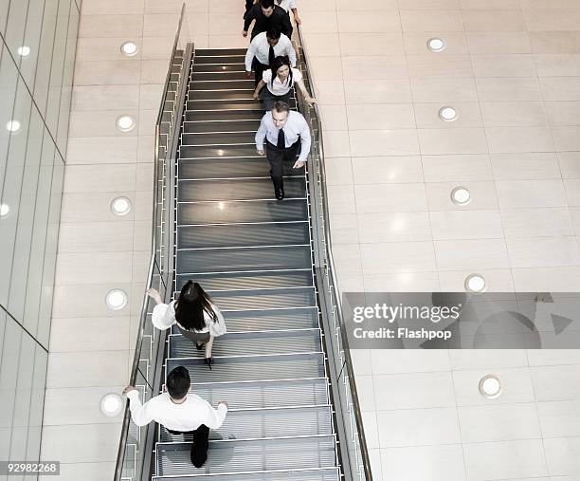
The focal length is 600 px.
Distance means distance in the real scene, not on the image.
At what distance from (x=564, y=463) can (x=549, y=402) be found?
0.80 metres

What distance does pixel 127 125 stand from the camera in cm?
1016

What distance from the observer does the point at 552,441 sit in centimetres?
816

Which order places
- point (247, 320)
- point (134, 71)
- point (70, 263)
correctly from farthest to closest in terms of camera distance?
point (134, 71) > point (70, 263) > point (247, 320)

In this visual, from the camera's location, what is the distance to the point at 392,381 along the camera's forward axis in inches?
333

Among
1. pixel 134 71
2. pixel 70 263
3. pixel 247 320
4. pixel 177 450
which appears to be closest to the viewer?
pixel 177 450

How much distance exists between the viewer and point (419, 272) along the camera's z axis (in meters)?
9.13

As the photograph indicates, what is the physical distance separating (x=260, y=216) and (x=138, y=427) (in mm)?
3497

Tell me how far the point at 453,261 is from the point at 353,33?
487 cm

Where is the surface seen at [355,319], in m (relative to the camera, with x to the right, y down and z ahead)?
(0.97, 1.16, 8.84)

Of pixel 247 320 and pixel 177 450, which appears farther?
pixel 247 320

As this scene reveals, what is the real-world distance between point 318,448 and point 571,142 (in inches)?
272

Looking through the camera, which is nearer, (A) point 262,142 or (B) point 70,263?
(A) point 262,142

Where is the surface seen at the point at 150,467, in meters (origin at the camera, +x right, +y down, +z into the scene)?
(-1.45, 2.36, 6.25)

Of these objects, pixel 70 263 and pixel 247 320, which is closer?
pixel 247 320

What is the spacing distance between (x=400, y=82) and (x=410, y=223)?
2.86 meters

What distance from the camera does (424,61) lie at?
1099 centimetres

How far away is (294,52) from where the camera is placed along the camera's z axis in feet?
27.0

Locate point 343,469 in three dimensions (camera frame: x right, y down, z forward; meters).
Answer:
(0.58, 2.48, 6.52)

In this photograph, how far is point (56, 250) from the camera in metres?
9.09

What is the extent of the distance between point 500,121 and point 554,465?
18.3 feet

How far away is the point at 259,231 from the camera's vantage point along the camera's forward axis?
837 centimetres

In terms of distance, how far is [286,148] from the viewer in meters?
7.54
